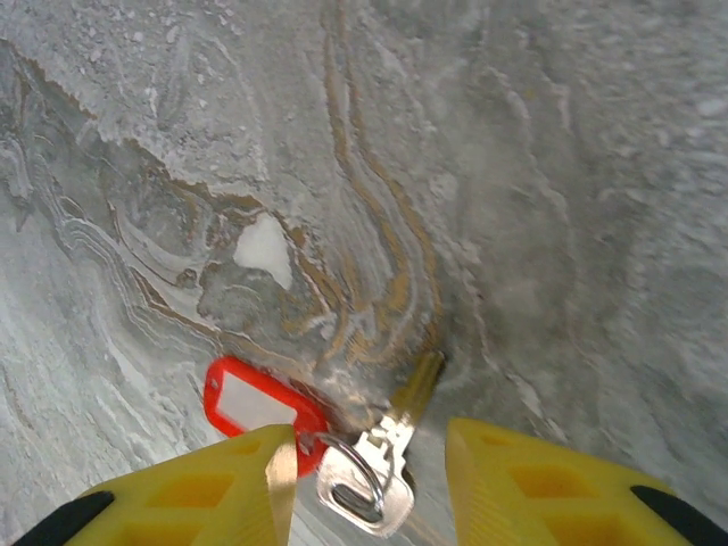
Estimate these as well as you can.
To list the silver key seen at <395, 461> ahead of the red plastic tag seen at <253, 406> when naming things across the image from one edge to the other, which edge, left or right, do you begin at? right
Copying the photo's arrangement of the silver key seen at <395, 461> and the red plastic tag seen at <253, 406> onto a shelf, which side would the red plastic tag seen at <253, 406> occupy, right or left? left
